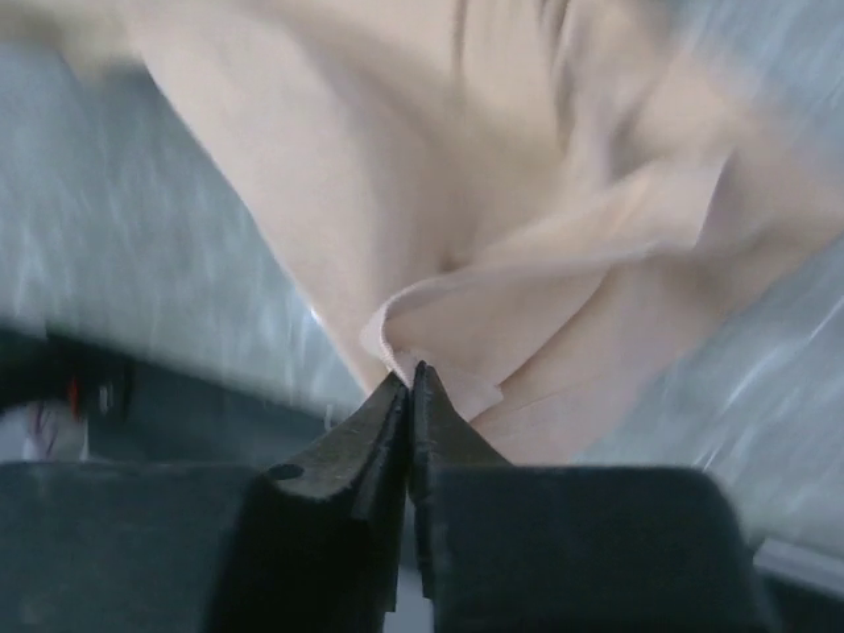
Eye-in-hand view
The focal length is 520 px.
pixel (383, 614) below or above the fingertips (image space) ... below
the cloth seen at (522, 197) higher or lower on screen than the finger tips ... higher
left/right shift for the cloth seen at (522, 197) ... 6.4cm right
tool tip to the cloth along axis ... 20.1cm
